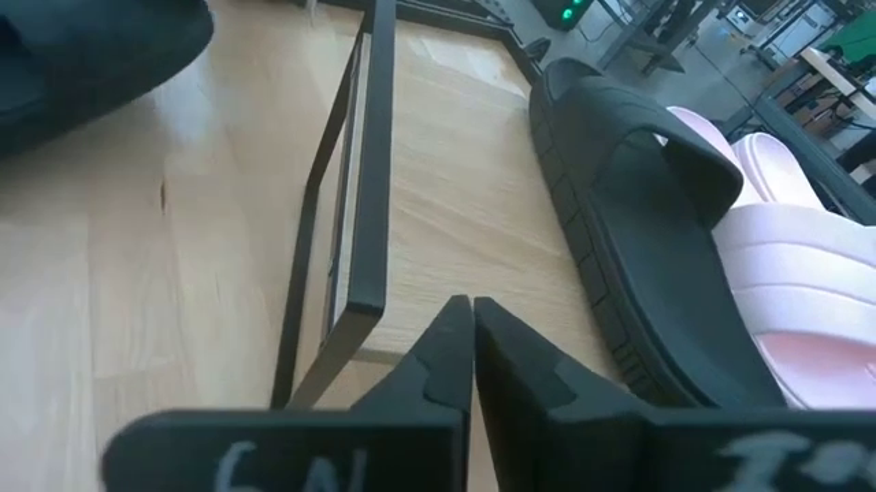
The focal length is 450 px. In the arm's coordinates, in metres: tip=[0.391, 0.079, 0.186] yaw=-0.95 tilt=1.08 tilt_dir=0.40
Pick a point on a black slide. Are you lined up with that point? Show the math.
Black slide: at (643, 193)
Spot straight below the gripper: (321, 482)
Error right in the image ≈ 0.123 m
Error up in the image ≈ 0.124 m
Image right, in the arm's axes = (cos(yaw), sin(yaw)) = (cos(-0.95), sin(-0.95)) = (0.582, -0.813)
Image up, in the arm's axes = (-sin(yaw), cos(yaw)) = (0.813, 0.582)
Move = error right × image right + error up × image up = 0.123 × (0.582, -0.813) + 0.124 × (0.813, 0.582) = (0.172, -0.028) m
Target = tip + move = (0.391, 0.079) + (0.172, -0.028) = (0.563, 0.051) m
Distance to move = √(0.172² + (-0.028)²) = 0.174 m
Lined up (within 0.02 m)? 0.174 ≥ 0.02, so no
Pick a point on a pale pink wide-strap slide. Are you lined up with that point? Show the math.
Pale pink wide-strap slide: at (798, 253)
Spot straight below the gripper: (321, 482)
Error right in the image ≈ 0.187 m
Error up in the image ≈ 0.085 m
Image right, in the arm's axes = (cos(yaw), sin(yaw)) = (cos(-0.95), sin(-0.95)) = (0.582, -0.813)
Image up, in the arm's axes = (-sin(yaw), cos(yaw)) = (0.813, 0.582)
Move = error right × image right + error up × image up = 0.187 × (0.582, -0.813) + 0.085 × (0.813, 0.582) = (0.178, -0.103) m
Target = tip + move = (0.391, 0.079) + (0.178, -0.103) = (0.569, -0.024) m
Distance to move = √(0.178² + (-0.103)²) = 0.206 m
Lined up (within 0.02 m)? 0.206 ≥ 0.02, so no
